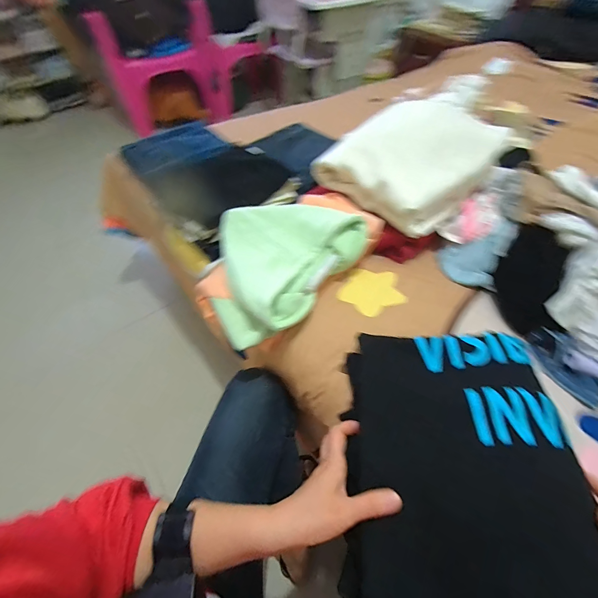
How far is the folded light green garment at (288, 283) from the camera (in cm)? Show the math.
Opposite edges: (219, 242), (369, 242)
Actual span ~ 26.5 cm
Apparent span = 369 - 219 = 150 px
Focal length ~ 310 px
Depth = focal length * actual span / apparent span = 310 * 26.5 / 150 = 54.8 cm
